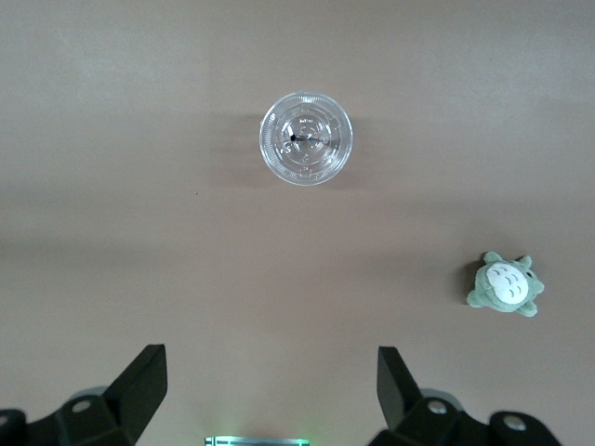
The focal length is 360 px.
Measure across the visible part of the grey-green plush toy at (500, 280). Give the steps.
True size ~ 10.9 cm
Edges: (476, 277), (543, 288)
Size in the image = sqrt((543 - 476)**2 + (288 - 277)**2) = 68 px
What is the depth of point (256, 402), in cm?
64.8
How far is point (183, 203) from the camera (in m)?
0.541
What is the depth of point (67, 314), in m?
0.593
